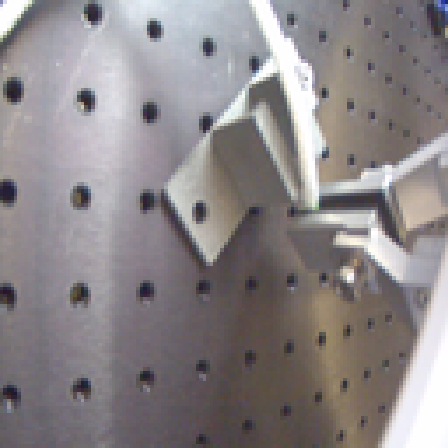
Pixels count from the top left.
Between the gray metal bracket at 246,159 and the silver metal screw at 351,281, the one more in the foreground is the silver metal screw.
